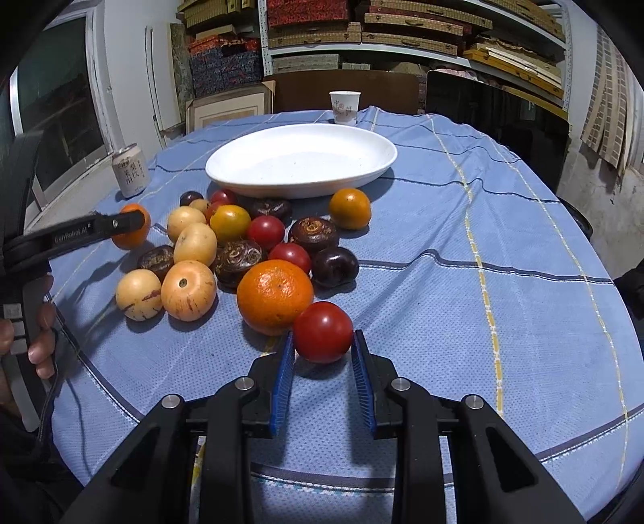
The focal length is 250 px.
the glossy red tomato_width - 31 mm.
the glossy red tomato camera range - 114 mm.
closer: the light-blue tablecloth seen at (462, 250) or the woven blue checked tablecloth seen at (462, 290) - The woven blue checked tablecloth.
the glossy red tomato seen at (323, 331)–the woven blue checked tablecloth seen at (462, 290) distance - 122 mm.
